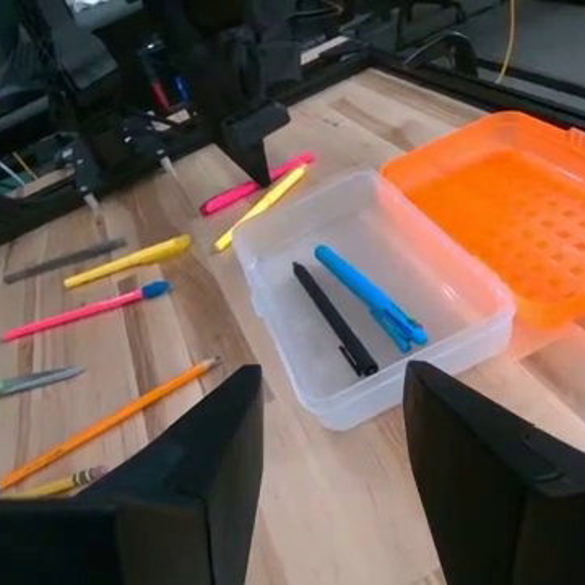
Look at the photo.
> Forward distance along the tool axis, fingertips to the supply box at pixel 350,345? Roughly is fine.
About 21 cm
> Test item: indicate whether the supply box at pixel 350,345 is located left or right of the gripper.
Right
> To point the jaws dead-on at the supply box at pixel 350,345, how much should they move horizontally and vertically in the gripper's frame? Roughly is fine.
Right: 3 cm / down: 10 cm
